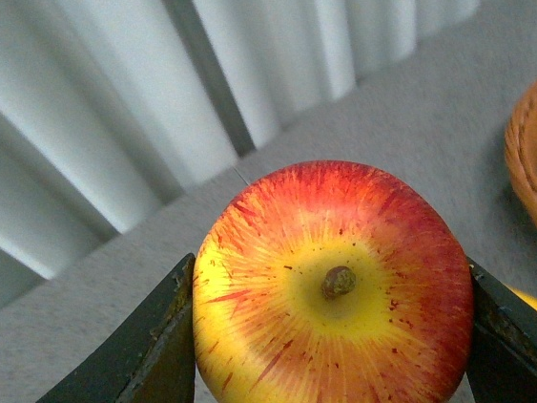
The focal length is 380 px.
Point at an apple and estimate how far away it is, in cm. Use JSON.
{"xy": [331, 279], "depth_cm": 7.8}
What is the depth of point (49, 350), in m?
0.329
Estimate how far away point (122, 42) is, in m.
0.320
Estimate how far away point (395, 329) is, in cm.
7.4
